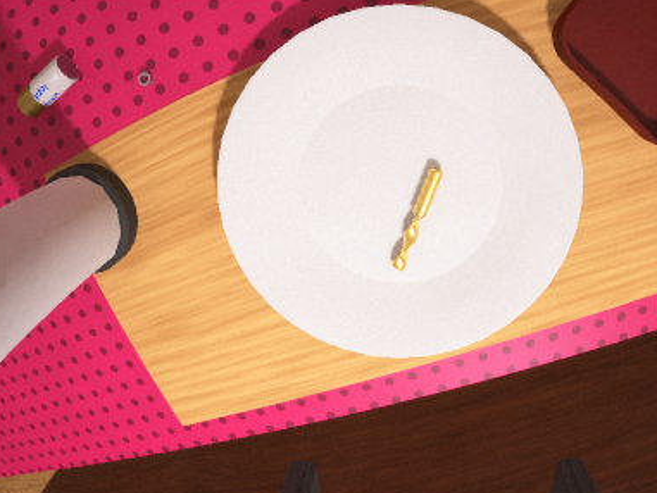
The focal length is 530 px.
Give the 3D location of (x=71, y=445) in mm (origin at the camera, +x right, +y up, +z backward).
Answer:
(-293, -216, -514)

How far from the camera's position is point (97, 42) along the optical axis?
0.360m

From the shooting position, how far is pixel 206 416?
1.539ft

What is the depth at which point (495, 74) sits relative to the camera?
1.056ft

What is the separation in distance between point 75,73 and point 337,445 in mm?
782

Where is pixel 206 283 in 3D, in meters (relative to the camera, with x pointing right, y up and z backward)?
(-0.099, -0.029, -0.419)

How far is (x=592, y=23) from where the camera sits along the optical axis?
310mm

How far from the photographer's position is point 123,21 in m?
0.352

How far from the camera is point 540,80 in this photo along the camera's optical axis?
0.311m

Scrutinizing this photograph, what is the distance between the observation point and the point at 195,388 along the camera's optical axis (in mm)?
459

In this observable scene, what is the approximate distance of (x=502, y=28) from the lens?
1.063 feet
